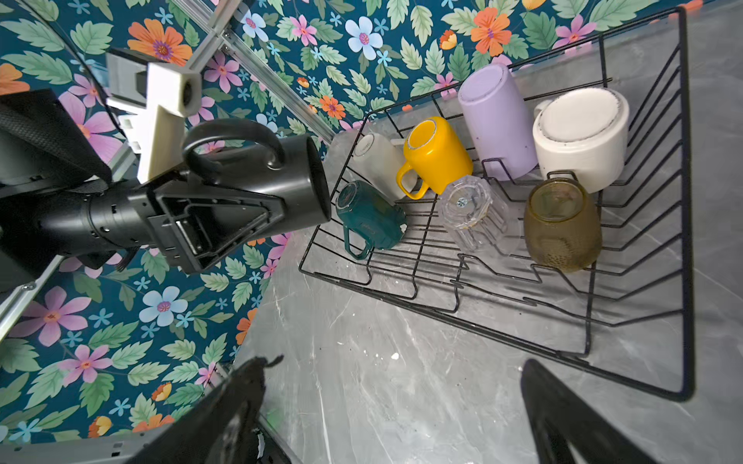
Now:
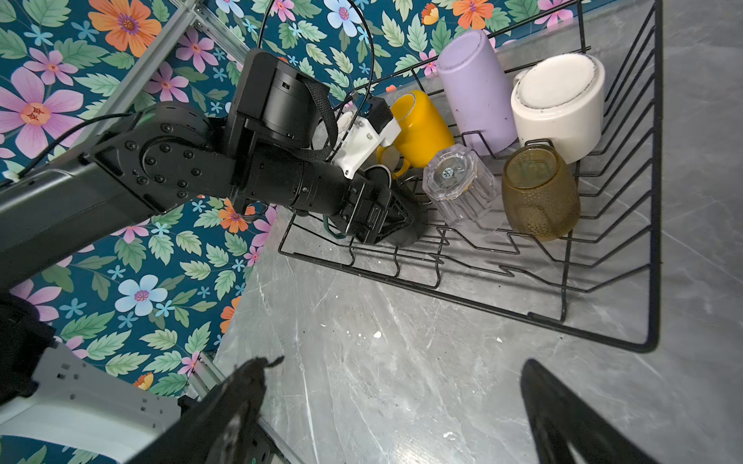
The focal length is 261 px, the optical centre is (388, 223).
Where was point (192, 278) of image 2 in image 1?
[211, 289]
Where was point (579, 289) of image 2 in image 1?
[604, 323]
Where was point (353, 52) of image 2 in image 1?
[371, 74]
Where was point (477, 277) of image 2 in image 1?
[497, 303]
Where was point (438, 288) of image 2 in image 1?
[457, 312]
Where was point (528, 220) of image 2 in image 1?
[549, 251]
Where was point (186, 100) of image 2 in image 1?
[211, 118]
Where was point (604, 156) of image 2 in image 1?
[629, 187]
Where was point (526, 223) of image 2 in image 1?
[547, 254]
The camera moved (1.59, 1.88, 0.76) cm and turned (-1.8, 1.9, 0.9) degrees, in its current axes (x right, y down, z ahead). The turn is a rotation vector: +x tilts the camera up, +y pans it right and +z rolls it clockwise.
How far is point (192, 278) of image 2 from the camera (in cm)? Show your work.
Same point in image 1: (211, 289)
Lens distortion: small
With the camera's turn undone = (211, 289) rotated by (1.8, -1.9, -0.9) degrees = (201, 285)
Parallax in x = 201 − 192 = 9 px, too small to triangulate
Depth ≈ 68.3 cm
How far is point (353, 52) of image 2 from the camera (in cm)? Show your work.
Same point in image 1: (371, 74)
Lens distortion: small, but non-square pixels can throw off triangulation
Depth ≈ 63.8 cm
